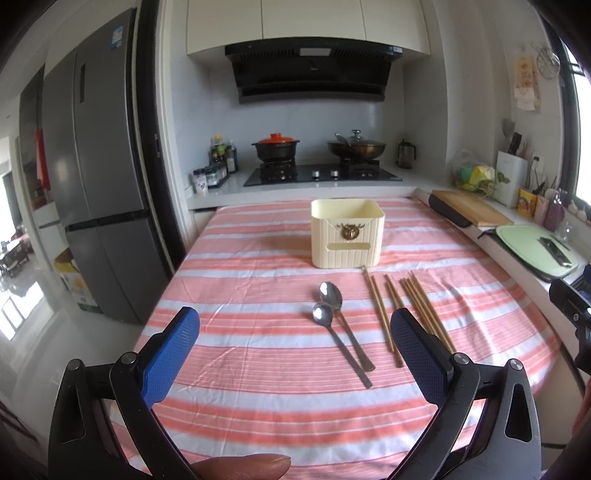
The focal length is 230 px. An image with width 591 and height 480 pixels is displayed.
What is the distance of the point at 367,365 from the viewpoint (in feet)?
0.961

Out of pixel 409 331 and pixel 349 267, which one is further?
pixel 349 267

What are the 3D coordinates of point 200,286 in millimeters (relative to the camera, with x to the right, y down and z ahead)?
(-210, 95, 479)

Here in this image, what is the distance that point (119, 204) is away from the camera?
0.838 metres

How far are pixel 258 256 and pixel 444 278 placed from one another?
0.460 meters

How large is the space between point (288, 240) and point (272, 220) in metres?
0.154

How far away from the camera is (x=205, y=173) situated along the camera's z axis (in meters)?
0.970

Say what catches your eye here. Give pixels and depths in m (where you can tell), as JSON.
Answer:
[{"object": "cream utensil box", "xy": [346, 232], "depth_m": 0.468}, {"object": "fridge", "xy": [92, 184]}, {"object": "striped tablecloth", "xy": [258, 288], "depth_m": 0.469}]

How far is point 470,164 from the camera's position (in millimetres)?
808

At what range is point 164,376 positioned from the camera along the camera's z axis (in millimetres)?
69

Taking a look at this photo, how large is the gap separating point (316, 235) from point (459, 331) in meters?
0.358

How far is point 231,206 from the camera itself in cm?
91.9

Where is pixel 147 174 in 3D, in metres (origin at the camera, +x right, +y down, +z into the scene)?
(-0.605, -0.290, 0.775)

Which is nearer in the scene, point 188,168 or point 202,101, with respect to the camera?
point 188,168

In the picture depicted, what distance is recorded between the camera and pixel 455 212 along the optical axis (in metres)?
0.632

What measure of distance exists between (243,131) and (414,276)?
4.220ft

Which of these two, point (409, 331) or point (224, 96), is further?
point (224, 96)

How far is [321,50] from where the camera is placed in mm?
824
